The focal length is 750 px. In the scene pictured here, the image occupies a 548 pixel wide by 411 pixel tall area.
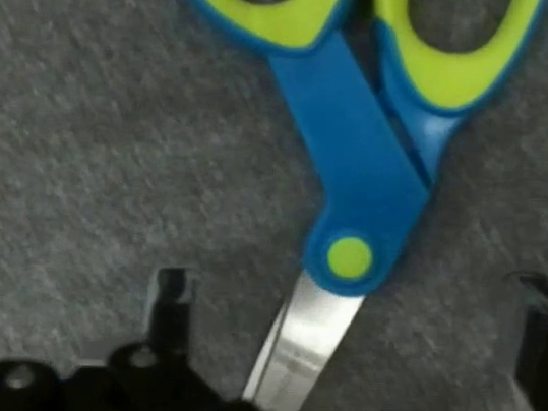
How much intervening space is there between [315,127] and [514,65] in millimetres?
44

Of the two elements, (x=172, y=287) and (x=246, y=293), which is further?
(x=246, y=293)

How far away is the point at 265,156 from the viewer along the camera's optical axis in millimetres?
177

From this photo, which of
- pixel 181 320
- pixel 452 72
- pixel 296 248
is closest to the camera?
pixel 181 320

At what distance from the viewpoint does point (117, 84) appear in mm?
174

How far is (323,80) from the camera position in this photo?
162 millimetres

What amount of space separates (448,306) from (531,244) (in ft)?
0.08

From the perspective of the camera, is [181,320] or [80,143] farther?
[80,143]

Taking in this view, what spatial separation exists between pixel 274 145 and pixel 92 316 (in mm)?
64

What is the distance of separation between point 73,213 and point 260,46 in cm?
6.2

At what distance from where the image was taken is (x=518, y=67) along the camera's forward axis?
17.1cm

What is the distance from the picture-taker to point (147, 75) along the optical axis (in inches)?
6.81

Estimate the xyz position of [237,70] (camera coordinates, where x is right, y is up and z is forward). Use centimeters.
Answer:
(-0.9, 3.1, 17.2)

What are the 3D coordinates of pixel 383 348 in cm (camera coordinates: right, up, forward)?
(2.7, -3.6, 18.8)

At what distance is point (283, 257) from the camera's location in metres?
0.18

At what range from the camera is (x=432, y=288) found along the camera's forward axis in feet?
0.60

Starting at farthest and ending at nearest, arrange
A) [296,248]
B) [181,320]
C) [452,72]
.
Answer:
[296,248] > [452,72] > [181,320]

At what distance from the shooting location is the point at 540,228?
17.9cm

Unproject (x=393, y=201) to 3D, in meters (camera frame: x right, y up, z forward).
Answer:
(0.026, 0.001, 0.168)

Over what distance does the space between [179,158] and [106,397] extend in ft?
0.25

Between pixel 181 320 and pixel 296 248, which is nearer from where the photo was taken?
pixel 181 320

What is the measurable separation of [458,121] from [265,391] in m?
0.08

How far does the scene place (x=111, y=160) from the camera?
0.18 m
